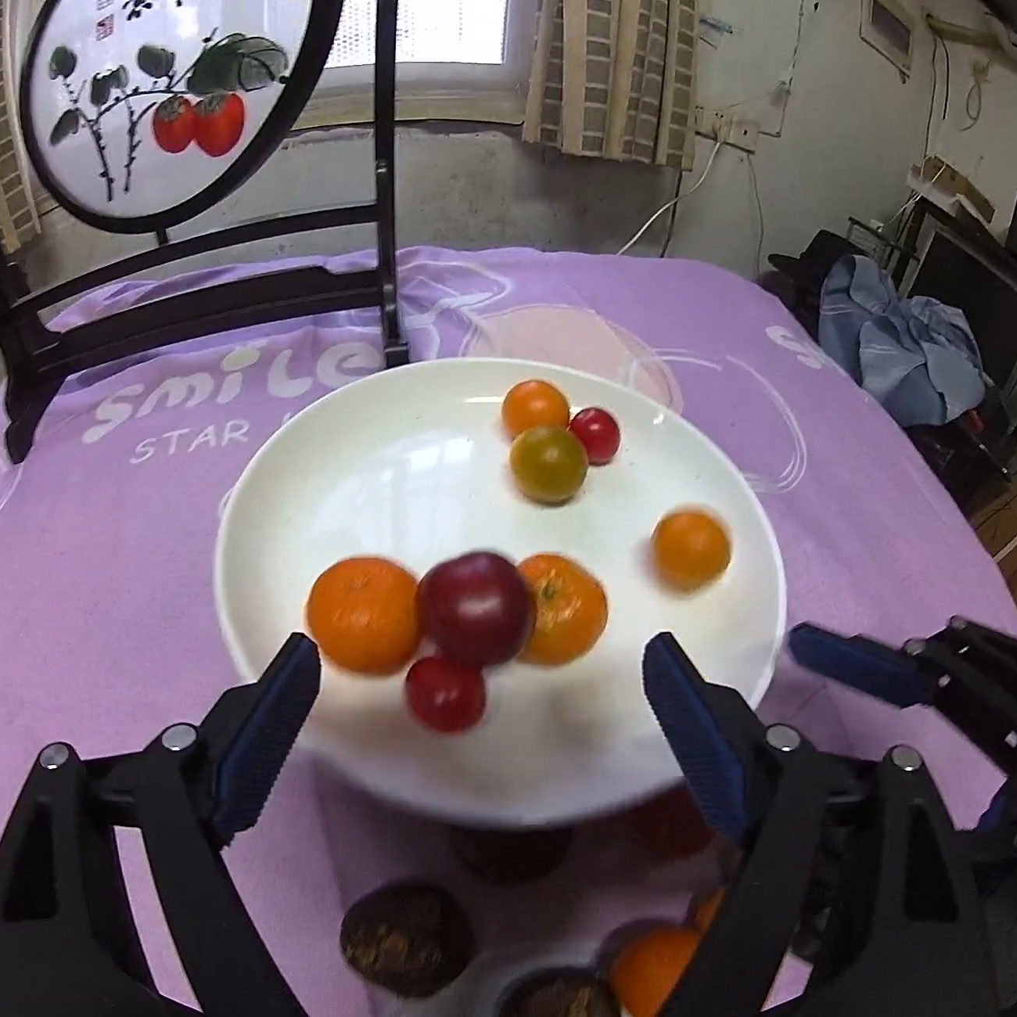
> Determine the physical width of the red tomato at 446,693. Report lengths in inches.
1.1 inches.
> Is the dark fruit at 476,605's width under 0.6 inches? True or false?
False.
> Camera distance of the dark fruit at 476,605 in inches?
5.7 inches.
